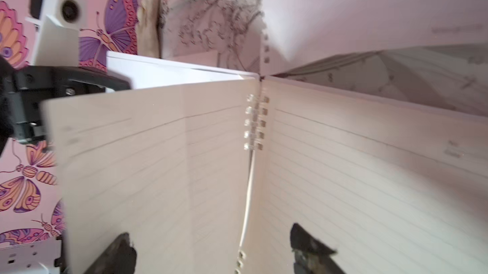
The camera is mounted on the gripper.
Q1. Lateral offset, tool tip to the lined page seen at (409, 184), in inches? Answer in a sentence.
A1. The lateral offset of the lined page seen at (409, 184) from the gripper fingertips is 4.0 in to the right.

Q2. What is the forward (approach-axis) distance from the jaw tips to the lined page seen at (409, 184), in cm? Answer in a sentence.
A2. In the pointing direction, the distance still to close between the jaws and the lined page seen at (409, 184) is 2.8 cm.

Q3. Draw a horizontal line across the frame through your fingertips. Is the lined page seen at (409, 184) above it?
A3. Yes.

